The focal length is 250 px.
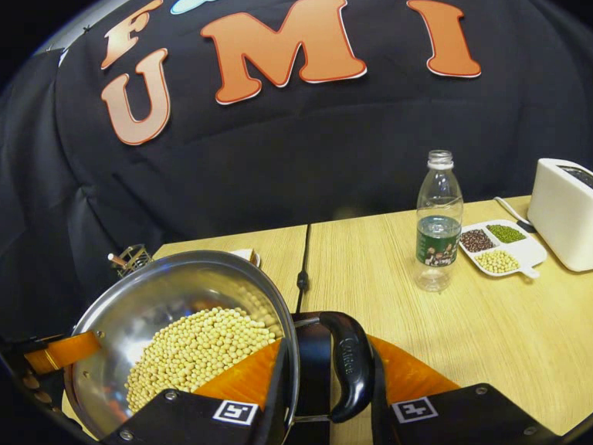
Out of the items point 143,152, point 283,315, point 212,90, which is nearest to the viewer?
point 283,315

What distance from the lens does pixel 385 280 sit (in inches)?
14.88

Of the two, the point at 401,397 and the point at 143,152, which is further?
the point at 143,152

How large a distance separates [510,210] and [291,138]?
577 mm

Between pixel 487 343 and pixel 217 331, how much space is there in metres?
0.324

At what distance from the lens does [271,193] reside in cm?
67.3

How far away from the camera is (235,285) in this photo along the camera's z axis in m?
0.206

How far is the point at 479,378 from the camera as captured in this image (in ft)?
0.554

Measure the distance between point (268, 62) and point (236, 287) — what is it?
56.5 centimetres

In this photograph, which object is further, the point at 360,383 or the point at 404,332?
the point at 404,332

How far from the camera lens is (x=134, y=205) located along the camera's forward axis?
772 millimetres

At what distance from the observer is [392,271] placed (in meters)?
0.391

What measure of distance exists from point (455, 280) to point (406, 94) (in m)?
0.488

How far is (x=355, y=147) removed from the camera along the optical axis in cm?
57.4

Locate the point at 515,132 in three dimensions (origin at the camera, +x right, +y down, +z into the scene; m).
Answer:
(0.630, -0.318, 0.458)

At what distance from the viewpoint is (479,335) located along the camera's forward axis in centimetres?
22.4

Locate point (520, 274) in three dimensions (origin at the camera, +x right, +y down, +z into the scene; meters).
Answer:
(0.370, 0.095, 0.273)

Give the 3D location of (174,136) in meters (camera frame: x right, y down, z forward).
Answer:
(-0.352, -0.279, 0.603)

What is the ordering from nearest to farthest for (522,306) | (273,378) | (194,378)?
(273,378), (194,378), (522,306)

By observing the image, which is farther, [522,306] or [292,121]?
[292,121]

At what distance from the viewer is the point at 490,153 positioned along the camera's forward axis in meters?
0.516

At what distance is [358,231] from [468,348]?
1.179ft

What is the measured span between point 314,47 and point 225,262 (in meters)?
0.565
